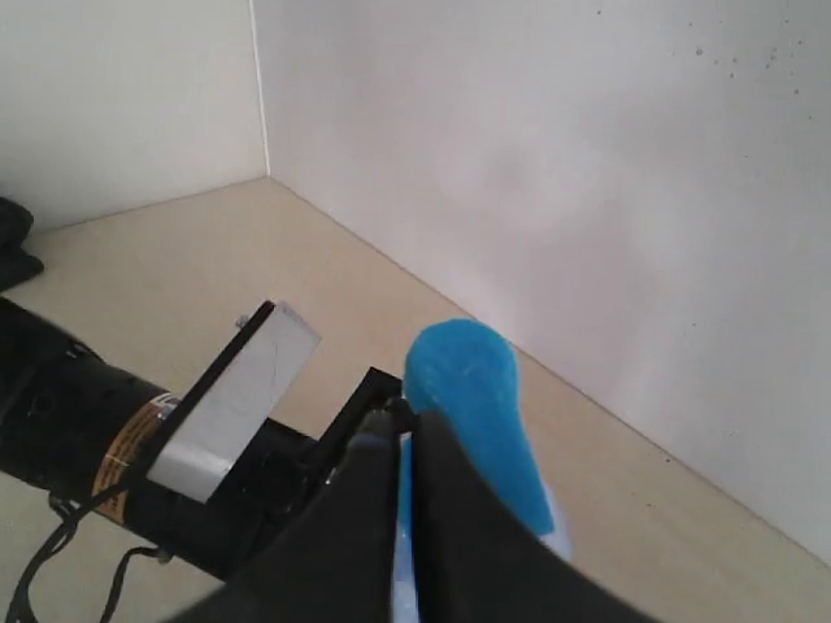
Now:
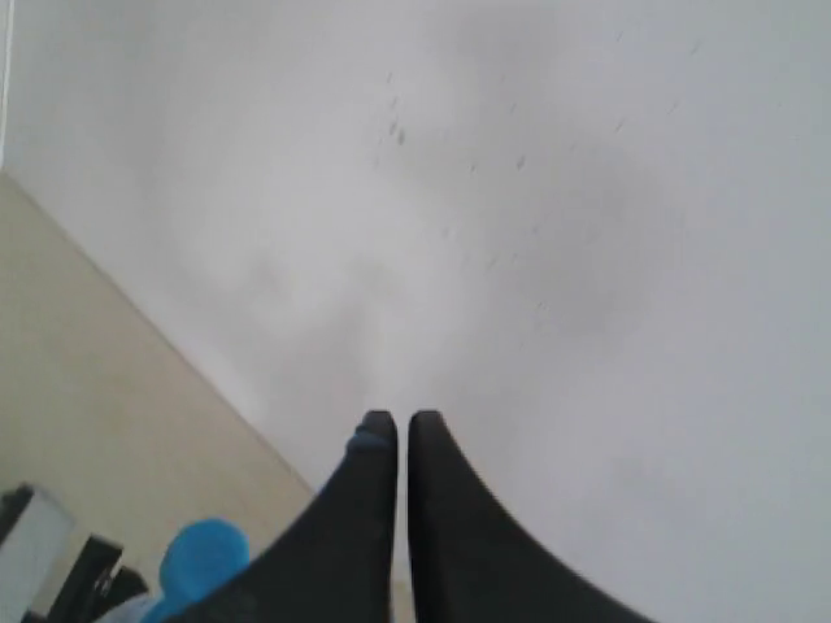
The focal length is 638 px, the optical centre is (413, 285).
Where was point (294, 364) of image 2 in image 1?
[534, 288]
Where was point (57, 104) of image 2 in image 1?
[295, 103]
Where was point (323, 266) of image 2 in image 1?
[547, 169]
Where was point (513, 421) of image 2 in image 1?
[809, 281]
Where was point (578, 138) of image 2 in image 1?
out of view
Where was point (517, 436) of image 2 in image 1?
[818, 300]
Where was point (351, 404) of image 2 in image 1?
[602, 315]
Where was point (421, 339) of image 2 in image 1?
[670, 214]
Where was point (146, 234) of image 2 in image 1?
[380, 197]
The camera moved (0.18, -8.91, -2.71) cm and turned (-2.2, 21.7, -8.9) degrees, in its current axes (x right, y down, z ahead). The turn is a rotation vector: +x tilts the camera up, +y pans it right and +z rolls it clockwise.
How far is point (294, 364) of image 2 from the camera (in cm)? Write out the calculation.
Match in image 1: (534, 288)
Lens distortion: small
With the camera's turn undone = (534, 288) rotated by (2.2, -21.7, 8.9) degrees = (290, 263)
Parallax in y = 263 - 364 = -101 px
Pixels from centre = 263 - 285 = -22 px
Depth = (focal length × move down - pixels from centre × move ahead) / parallax = (638 × (-8.91) - (-22) × (-2.71)) / (-101) = (-5684.58 - 59.62) / (-101) = -5744.2 / (-101) = 56.9 cm
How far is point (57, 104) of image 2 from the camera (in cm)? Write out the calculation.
Match in image 1: (295, 103)
Lens distortion: small
With the camera's turn undone = (295, 103) rotated by (2.2, -21.7, 8.9) degrees = (49, 6)
Parallax in y = 6 - 104 = -98 px
Pixels from centre = 6 - 285 = -279 px
Depth = (focal length × move down - pixels from centre × move ahead) / parallax = (638 × (-8.91) - (-279) × (-2.71)) / (-98) = (-5684.58 - 756.09) / (-98) = -6440.67 / (-98) = 65.7 cm
